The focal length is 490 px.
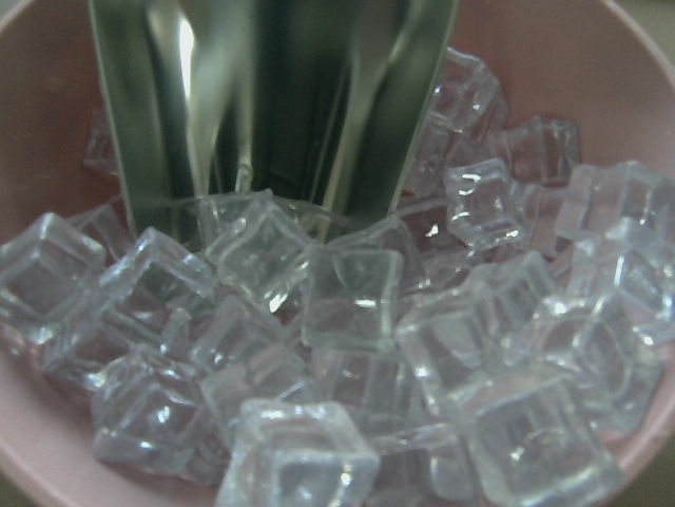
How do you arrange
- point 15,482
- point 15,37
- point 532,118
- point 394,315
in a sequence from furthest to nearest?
point 532,118 → point 15,37 → point 394,315 → point 15,482

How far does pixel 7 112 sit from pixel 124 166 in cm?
3.7

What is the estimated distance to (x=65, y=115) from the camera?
16.4cm

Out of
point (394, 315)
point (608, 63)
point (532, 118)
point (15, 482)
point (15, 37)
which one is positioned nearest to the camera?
point (15, 482)

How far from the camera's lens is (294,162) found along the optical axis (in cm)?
17.1

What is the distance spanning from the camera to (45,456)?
95 mm

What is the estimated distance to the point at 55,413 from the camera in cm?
9.9

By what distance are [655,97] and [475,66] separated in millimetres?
68

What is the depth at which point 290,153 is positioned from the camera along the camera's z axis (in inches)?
6.70

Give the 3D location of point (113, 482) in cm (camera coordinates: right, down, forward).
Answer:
(-4.3, 4.3, 9.4)

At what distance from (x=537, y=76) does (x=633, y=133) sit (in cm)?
4.3

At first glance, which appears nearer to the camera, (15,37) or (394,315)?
(394,315)

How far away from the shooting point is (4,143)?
144 millimetres

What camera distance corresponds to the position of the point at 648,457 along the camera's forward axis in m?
0.094

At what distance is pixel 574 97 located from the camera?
0.184m

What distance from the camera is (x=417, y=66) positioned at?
145 mm

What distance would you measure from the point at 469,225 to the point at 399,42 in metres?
0.062

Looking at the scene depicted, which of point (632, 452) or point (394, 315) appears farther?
point (394, 315)

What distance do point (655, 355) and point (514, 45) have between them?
0.134 metres

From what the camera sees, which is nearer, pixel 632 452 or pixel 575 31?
pixel 632 452

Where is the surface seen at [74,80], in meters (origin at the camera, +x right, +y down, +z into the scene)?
(-0.088, -0.059, 0.164)

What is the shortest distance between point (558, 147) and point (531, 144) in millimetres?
10

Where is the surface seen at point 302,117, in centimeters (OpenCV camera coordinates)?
(-1.2, -4.6, 16.3)
